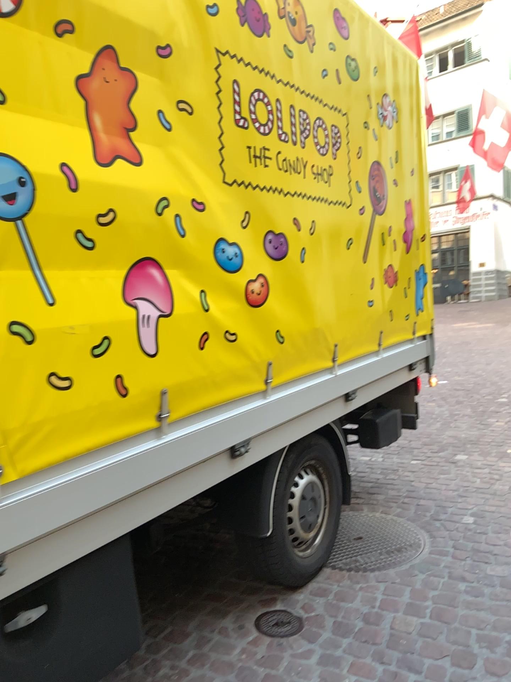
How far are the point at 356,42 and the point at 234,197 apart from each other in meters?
1.47

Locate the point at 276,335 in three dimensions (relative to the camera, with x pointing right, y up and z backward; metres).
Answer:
(0.08, 0.01, -2.23)

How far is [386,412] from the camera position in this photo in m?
3.54

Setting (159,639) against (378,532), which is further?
(378,532)

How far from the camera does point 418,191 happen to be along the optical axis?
3.73 meters

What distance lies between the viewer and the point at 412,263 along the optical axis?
12.1ft

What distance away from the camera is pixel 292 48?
91.5 inches

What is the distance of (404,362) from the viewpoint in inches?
141

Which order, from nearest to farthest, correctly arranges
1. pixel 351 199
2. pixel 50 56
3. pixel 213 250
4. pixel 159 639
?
pixel 50 56
pixel 213 250
pixel 159 639
pixel 351 199

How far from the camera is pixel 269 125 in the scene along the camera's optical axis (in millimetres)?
2166

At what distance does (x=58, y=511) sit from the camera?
137 cm

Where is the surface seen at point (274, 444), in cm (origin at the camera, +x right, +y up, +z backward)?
(7, -42, -226)

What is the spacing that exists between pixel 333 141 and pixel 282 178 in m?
0.54

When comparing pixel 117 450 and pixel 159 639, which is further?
pixel 159 639

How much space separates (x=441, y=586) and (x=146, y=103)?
2262 mm

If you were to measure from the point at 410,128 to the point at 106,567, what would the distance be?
3.10 metres

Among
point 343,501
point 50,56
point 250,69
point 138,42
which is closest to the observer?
point 50,56

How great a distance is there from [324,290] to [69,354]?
4.68ft

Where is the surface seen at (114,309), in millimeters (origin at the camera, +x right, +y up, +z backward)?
(-380, 80, -1523)

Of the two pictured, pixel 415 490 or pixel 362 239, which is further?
pixel 415 490

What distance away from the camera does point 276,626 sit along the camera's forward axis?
7.52 feet

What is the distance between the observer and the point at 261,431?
7.07 feet

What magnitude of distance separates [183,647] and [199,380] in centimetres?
111
